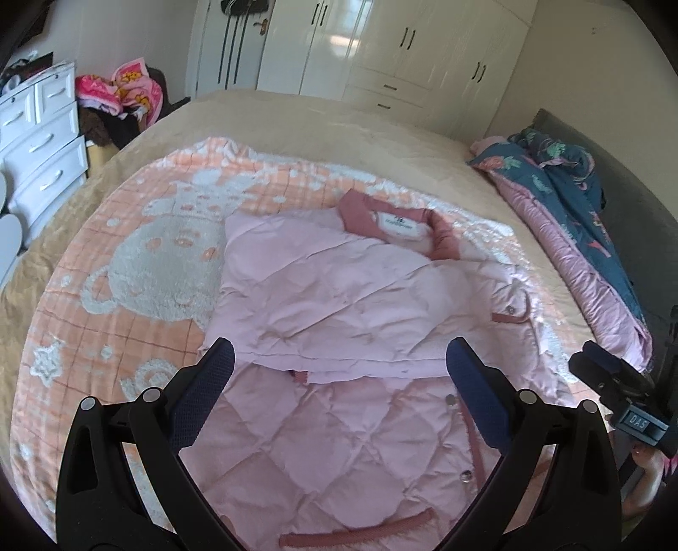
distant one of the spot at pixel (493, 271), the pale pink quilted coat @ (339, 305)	The spot at pixel (493, 271)
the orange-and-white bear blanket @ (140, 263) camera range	29 centimetres
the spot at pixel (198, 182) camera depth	43 centimetres
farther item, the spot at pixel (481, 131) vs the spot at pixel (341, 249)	The spot at pixel (481, 131)
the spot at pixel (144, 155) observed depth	47 centimetres
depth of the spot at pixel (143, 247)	30 centimetres
